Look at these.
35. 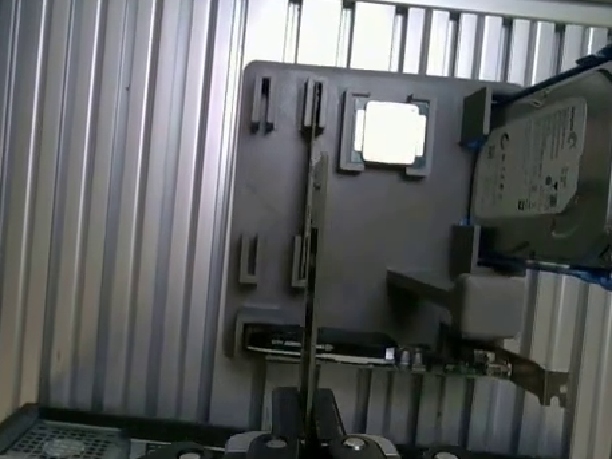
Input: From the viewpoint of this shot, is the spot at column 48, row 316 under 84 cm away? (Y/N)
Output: Y.
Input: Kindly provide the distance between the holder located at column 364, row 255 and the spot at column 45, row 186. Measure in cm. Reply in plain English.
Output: Estimated: 23.7 cm.
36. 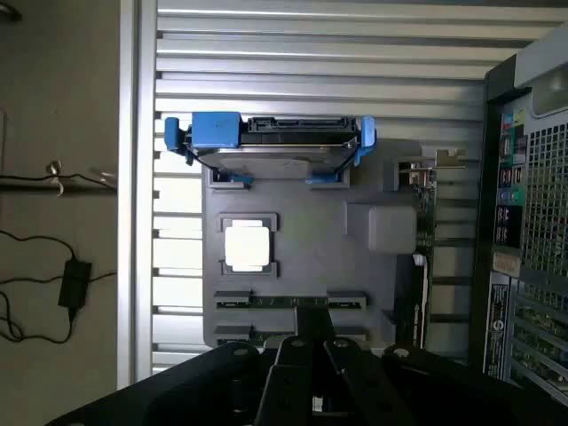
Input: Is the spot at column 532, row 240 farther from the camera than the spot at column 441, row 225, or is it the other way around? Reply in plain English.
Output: I think the spot at column 441, row 225.
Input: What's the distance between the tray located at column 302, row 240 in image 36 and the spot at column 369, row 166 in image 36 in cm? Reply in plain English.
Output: My estimate is 9.8 cm.
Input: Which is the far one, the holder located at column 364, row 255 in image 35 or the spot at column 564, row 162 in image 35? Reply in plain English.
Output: The holder located at column 364, row 255 in image 35 is the more distant one.
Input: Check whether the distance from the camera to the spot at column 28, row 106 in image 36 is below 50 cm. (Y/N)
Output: N.
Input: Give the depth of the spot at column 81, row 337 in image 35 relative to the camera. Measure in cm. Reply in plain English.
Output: It's about 37.1 cm away.
